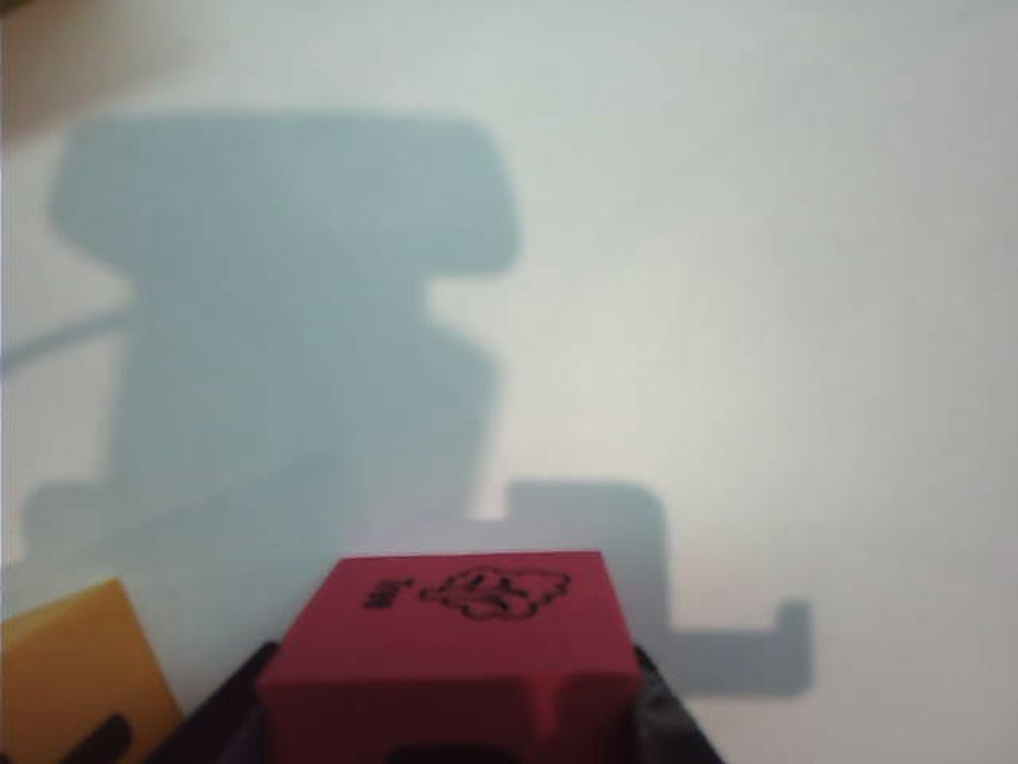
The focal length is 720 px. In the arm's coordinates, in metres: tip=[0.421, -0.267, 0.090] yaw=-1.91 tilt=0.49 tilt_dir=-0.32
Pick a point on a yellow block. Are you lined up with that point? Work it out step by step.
Yellow block: at (80, 661)
Where the gripper would land: (452, 673)
Error right in the picture ≈ -0.066 m
Error up in the picture ≈ -0.012 m
Picture right, in the arm's axes = (cos(yaw), sin(yaw)) = (cos(-1.91), sin(-1.91)) = (-0.333, -0.943)
Picture up, in the arm's axes = (-sin(yaw), cos(yaw)) = (0.943, -0.333)
Move = error right · picture right + error up · picture up = -0.066 · (-0.333, -0.943) + (-0.012) · (0.943, -0.333) = (0.011, 0.066) m
Goal = tip + move = (0.421, -0.267) + (0.011, 0.066) = (0.432, -0.201) m
Length of the move = √(0.011² + 0.066²) = 0.067 m
Lined up (within 0.02 m)? 0.067 ≥ 0.02, so no
